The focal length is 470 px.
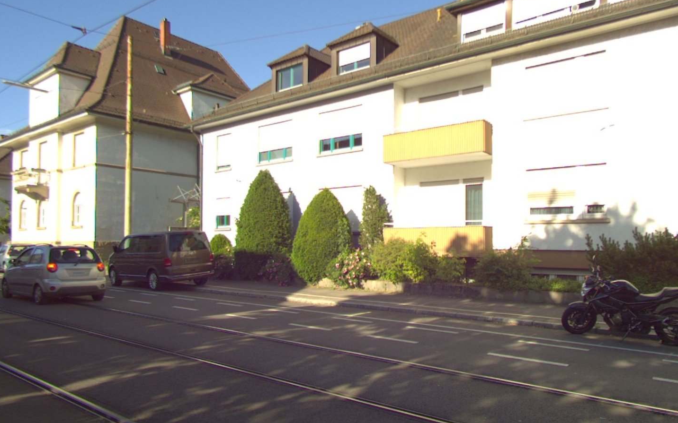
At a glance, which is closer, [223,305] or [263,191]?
[223,305]

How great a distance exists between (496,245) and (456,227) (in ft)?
5.88

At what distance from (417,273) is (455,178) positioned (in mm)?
3897

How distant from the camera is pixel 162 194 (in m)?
30.4

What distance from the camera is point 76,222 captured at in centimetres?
2934

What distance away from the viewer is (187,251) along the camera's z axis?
16243mm

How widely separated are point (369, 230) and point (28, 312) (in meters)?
9.37

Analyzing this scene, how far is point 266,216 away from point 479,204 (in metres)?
7.79

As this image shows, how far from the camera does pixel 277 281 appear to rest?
1726 cm

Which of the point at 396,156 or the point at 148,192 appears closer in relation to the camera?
the point at 396,156

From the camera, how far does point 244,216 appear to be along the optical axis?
1817 centimetres

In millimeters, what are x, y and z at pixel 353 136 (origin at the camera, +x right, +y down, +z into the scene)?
(578, -2772, 18065)

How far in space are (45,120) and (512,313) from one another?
105 ft

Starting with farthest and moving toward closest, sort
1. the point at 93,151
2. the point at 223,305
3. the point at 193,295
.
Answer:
the point at 93,151
the point at 193,295
the point at 223,305

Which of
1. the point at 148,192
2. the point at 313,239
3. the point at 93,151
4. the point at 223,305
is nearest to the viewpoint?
the point at 223,305

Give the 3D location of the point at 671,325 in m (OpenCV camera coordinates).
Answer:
(5.11, 1.70, 6.88)

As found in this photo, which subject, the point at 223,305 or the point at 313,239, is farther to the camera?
the point at 313,239

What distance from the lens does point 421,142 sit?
15042mm

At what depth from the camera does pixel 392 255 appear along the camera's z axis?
45.6ft

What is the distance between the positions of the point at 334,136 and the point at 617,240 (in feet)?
35.2

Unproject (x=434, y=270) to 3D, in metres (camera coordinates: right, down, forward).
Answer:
(2.80, 1.67, 13.60)

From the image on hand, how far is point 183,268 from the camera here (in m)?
16.0

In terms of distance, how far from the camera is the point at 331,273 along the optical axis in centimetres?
1511
